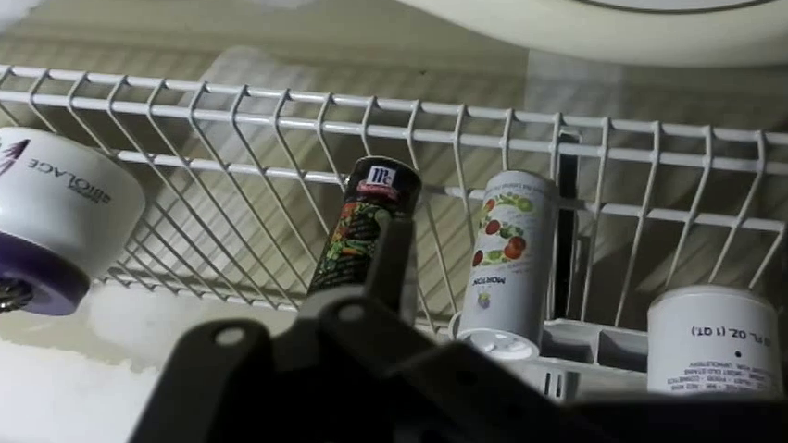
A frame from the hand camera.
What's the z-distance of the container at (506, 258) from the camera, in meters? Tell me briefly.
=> The estimated depth of the container at (506, 258) from the camera is 0.328 meters.
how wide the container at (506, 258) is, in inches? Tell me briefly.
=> The real-world width of the container at (506, 258) is close to 1.5 inches.
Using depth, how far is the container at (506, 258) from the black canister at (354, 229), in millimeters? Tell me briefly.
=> Going straight from the container at (506, 258) to the black canister at (354, 229) covers 79 millimeters.
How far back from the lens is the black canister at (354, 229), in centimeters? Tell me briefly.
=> The camera is separated from the black canister at (354, 229) by 34.4 centimeters.
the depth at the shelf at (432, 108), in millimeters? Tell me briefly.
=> The depth of the shelf at (432, 108) is 365 millimeters.
